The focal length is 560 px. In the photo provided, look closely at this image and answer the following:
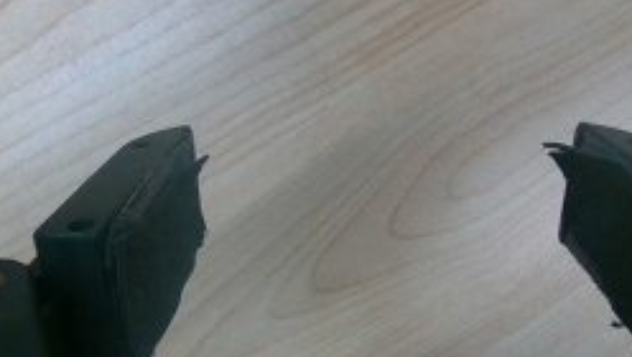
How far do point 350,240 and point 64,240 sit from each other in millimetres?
109

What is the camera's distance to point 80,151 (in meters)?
0.175

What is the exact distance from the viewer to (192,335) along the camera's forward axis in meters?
0.172

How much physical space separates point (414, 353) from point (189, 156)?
0.101 metres

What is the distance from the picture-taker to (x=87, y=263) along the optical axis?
0.243ft

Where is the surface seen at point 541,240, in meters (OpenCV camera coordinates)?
(0.072, 0.020, 0.172)

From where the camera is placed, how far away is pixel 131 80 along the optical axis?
0.576ft

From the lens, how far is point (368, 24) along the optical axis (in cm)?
17.6

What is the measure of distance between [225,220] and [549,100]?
0.110 meters

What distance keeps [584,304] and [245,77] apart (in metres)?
0.129

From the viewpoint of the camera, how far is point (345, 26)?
0.176 metres

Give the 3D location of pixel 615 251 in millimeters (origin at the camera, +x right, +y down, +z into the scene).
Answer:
(51, 12, 91)

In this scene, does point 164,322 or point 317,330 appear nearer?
point 164,322

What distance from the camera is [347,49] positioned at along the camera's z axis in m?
0.175

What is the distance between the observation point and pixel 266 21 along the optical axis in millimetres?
176

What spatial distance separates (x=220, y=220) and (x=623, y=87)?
0.446 ft

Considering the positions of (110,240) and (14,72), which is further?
(14,72)

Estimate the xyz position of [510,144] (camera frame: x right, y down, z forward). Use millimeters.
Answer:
(62, -11, 173)

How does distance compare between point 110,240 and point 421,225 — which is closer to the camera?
point 110,240

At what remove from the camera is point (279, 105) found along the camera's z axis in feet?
0.574

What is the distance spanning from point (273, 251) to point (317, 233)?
1.4cm
